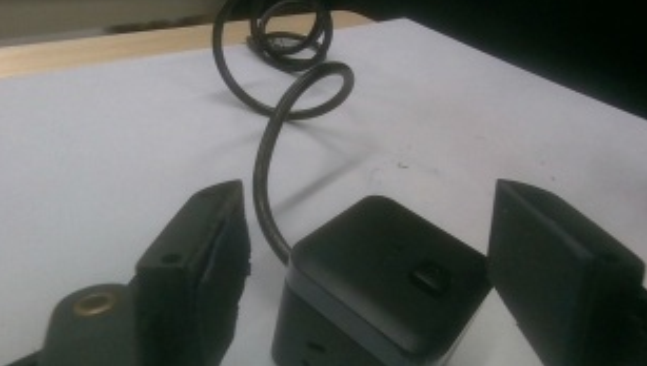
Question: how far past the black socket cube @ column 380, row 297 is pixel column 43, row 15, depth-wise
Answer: 1.149 m

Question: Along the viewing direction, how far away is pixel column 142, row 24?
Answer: 1.519 m

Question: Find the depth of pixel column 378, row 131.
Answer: 0.357 m

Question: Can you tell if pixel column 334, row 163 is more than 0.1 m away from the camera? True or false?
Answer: True

